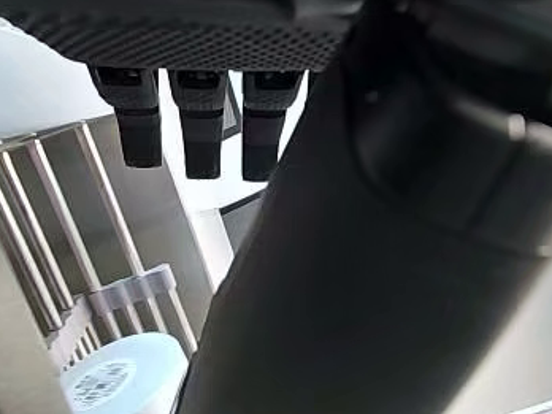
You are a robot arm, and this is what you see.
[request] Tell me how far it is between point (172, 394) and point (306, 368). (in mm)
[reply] 194 mm
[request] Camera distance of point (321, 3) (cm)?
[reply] 5.0 cm
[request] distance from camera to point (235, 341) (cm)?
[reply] 6.5 cm
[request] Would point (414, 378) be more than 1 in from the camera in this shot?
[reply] Yes
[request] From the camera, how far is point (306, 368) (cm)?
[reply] 6.3 cm
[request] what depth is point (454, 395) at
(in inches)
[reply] 2.6 in
